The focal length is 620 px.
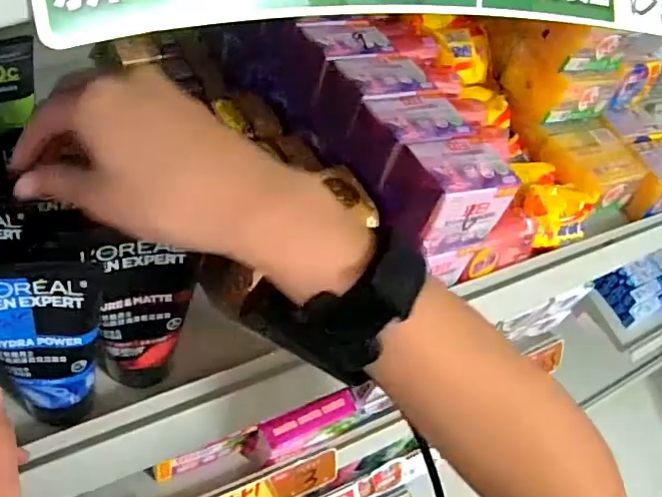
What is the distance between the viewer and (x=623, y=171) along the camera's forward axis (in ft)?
1.934

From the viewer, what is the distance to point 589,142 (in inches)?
23.45

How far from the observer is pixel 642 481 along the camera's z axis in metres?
1.596

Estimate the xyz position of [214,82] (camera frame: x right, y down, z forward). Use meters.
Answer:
(-0.097, -0.148, 0.523)

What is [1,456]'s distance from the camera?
0.875 ft

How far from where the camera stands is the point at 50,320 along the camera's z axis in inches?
11.25

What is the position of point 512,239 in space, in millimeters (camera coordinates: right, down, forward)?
(150, -12, 497)

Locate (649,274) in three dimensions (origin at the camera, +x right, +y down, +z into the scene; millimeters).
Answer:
(922, 31, 1618)

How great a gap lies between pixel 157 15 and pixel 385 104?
28.6cm

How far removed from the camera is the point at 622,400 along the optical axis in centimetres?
202.4

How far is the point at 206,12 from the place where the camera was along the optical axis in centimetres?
13.7

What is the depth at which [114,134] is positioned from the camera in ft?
0.754

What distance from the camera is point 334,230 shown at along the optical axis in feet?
0.781
